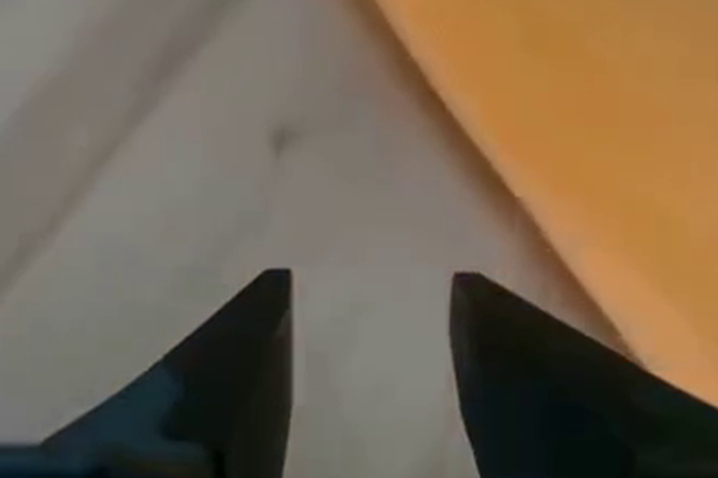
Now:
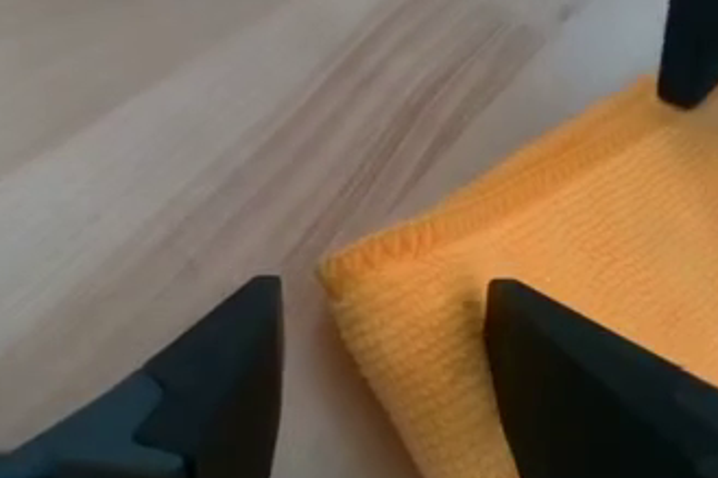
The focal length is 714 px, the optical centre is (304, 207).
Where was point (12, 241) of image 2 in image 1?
[32, 29]
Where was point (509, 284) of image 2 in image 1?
on the gripper
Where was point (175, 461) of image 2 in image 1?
on the gripper
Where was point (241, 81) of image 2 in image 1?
out of view
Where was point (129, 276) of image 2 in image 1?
[104, 34]
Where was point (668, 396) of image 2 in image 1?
on the gripper
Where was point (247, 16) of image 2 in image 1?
out of view
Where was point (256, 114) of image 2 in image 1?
out of view
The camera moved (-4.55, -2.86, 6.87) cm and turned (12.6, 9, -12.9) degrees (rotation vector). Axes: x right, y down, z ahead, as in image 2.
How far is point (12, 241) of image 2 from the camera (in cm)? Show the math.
Match in image 1: (32, 29)
Lens distortion: small
Corrected for the turn = (32, 29) rotated by (-12.6, -9, 12.9) degrees = (-59, 112)
Disparity in y = 112 - 241 = -129 px
Pixels from centre = 112 - 207 = -95 px
Depth = (focal length * move down - pixels from centre * move ahead) / disparity = (714 * (-2.86) - (-95) * 6.87) / (-129) = (-2042.04 - (-652.65)) / (-129) = -1389.39 / (-129) = 10.8 cm
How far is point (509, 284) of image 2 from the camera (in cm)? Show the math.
Match in image 1: it moves with the camera, so can't triangulate
Estimated depth ≈ 10.3 cm
